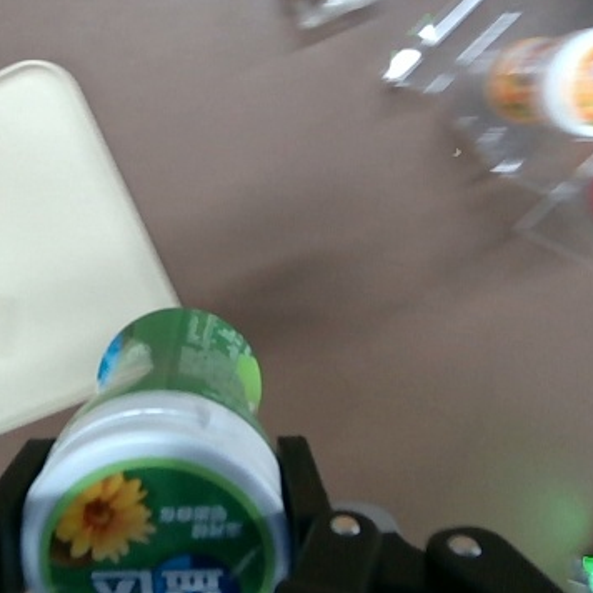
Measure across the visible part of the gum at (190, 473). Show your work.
Physical size ≈ 4.5 cm
Endpoints: (39, 473), (279, 473)
Size in the image = 279 − 39 = 240 px
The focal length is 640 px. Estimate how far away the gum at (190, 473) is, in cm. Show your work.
Depth = focal length × physical size ÷ size in the image = 640 × 4.5 ÷ 240 = 12.0 cm
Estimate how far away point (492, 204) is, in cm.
50.3
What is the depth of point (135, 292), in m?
0.523
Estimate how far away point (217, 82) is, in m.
0.485
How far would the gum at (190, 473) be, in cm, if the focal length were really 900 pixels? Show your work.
Depth = focal length × physical size ÷ size in the image = 900 × 4.5 ÷ 240 = 16.9 cm
